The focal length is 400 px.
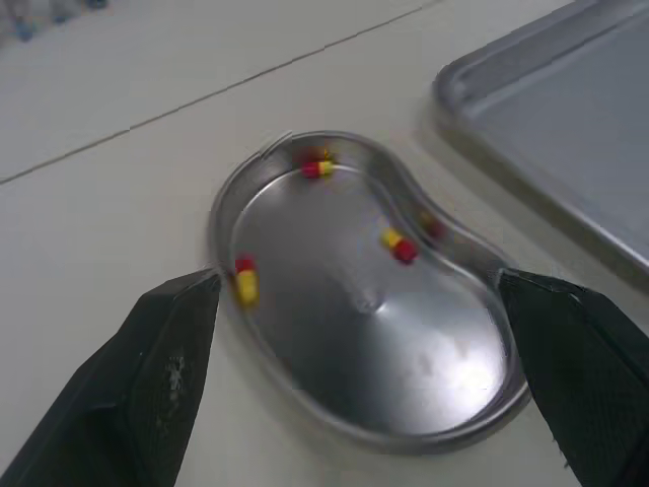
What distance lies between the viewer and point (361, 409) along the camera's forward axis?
0.160m

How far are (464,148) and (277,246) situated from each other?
0.130m

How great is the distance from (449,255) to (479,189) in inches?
2.13

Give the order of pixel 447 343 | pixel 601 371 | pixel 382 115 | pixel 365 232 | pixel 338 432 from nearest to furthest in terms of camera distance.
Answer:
pixel 601 371
pixel 338 432
pixel 447 343
pixel 365 232
pixel 382 115

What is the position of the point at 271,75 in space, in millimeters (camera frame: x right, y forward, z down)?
(-43, 304, -129)

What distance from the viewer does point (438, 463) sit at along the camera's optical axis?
0.149 metres

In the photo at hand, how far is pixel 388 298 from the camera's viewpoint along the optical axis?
7.46 inches

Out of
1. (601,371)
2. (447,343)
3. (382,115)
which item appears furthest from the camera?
(382,115)

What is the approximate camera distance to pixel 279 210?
0.223 meters

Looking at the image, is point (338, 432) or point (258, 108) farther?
point (258, 108)

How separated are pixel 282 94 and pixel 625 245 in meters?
0.227

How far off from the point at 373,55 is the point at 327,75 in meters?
0.044

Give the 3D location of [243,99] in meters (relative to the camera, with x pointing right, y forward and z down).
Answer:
(-0.060, 0.288, -0.105)

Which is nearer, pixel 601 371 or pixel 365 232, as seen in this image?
pixel 601 371

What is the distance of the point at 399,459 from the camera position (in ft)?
0.495

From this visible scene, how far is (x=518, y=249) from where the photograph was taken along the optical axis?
0.201 metres

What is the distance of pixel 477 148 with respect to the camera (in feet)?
0.761

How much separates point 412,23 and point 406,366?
29.1cm

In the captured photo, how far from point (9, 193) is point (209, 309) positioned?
0.243 metres

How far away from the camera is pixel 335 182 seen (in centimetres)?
23.1

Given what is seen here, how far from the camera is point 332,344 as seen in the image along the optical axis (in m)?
0.177

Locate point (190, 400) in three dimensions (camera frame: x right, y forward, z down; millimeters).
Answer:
(-26, 76, 30)

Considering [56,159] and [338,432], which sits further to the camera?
[56,159]
